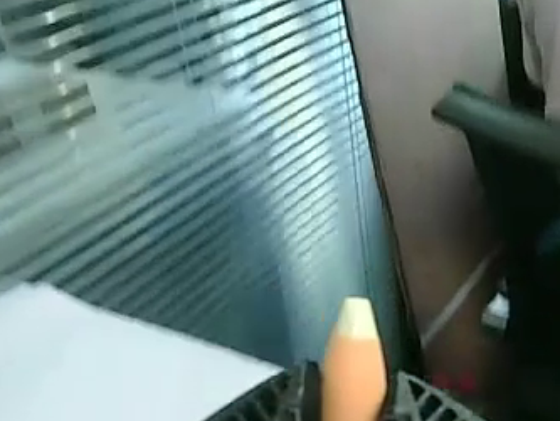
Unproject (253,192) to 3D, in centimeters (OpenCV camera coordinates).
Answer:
(-3.6, -2.4, 105.1)

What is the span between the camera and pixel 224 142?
3.289ft

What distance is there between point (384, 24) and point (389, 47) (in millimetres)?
34

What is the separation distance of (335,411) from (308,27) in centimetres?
101.6

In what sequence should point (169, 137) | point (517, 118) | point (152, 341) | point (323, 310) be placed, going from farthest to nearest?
point (323, 310), point (169, 137), point (152, 341), point (517, 118)

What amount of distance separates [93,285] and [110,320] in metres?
0.183

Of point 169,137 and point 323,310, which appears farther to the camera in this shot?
point 323,310

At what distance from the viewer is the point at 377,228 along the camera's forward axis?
128.3cm

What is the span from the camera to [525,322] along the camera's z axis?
0.733 m

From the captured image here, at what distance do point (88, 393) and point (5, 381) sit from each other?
3.11 inches

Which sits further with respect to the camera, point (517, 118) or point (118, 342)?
point (118, 342)

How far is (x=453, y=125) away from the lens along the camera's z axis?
563 mm

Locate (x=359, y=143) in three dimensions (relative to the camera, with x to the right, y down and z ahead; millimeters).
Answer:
(127, -107, 1222)

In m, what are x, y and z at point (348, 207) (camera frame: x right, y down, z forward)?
(0.111, -0.005, 1.227)

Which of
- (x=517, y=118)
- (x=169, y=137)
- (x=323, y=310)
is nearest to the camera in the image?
(x=517, y=118)

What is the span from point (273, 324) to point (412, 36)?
49.3cm

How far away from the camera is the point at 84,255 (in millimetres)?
867

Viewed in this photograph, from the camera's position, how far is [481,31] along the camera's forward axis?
1340mm

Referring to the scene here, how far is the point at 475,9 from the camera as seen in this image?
1316mm

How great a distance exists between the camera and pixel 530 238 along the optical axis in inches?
25.80

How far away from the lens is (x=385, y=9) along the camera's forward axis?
1128mm

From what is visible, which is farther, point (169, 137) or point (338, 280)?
point (338, 280)

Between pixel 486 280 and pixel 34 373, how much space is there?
0.972 metres
